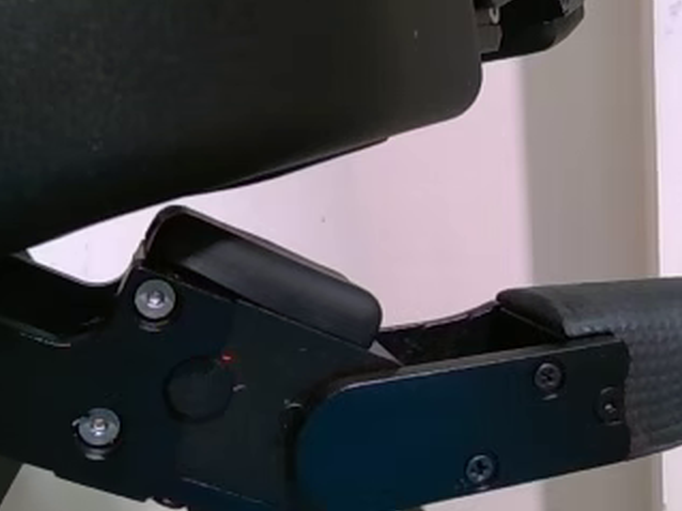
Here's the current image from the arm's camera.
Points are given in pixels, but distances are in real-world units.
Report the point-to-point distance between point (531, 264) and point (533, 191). 53 mm
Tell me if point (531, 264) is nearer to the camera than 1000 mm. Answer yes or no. yes
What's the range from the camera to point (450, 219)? 607 mm
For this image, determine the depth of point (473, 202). 604 mm
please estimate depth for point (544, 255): 605 mm
